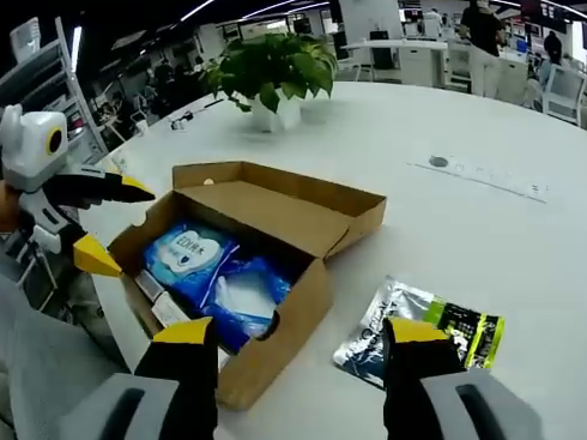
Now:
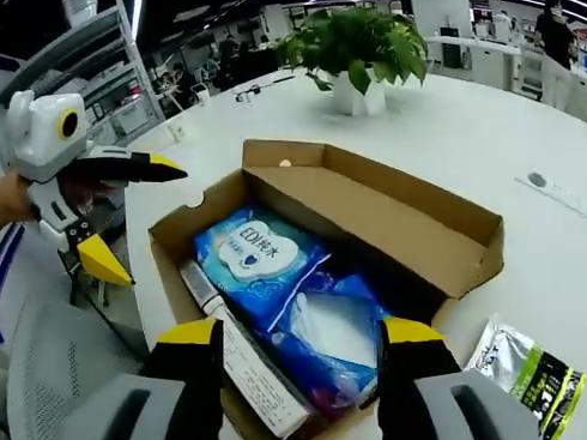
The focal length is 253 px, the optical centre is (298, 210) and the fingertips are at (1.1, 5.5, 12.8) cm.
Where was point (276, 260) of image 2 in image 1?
[203, 256]
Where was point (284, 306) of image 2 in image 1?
[209, 287]
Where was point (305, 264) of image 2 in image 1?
[222, 255]
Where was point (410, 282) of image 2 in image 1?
[290, 253]
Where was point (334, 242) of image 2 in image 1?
[242, 236]
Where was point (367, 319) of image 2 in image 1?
[266, 286]
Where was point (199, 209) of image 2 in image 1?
[143, 226]
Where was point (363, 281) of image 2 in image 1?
[262, 259]
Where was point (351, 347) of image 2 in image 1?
[256, 305]
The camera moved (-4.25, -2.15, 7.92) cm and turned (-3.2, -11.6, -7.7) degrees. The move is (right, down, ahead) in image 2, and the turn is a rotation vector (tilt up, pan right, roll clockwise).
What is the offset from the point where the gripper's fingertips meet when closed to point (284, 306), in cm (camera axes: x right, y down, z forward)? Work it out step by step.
Same point in image 1: (209, 287)
Lens distortion: small
Corrected for the turn = (209, 287) rotated by (3.2, 11.6, 7.7) degrees = (256, 260)
Parallax in y = 260 − 306 = -46 px
Pixels from centre = 260 − 210 = 50 px
Depth = (focal length × move down − pixels from centre × move ahead) ÷ parallax = (253 × (-2.15) − 50 × 7.92) ÷ (-46) = (-543.95 − 396) ÷ (-46) = -939.95 ÷ (-46) = 20.4 cm
Right of the camera ≈ -1.2 cm
Down from the camera ≈ 8.2 cm
From the fingertips = (right, down, depth) − fingertips = (-1.2, 8.2, 20.4) − (1.1, 5.5, 12.8) = (-2.3, 2.7, 7.6) cm
Between the fingers? no
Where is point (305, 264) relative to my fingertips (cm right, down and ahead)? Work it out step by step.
Same point in image 1: (222, 255)
Lens distortion: too large to triangulate
Depth by eye ≈ 23.9 cm
Right of the camera = (x − centre x) × depth ÷ focal length = (305 − 298) × 23.9 ÷ 253 = 0.7 cm
Down from the camera = (y − centre y) × depth ÷ focal length = (264 − 210) × 23.9 ÷ 253 = 5.1 cm
From the fingertips = (right, down, depth) − fingertips = (0.7, 5.1, 23.9) − (1.1, 5.5, 12.8) = (-0.4, -0.4, 11.1) cm
Between the fingers? no
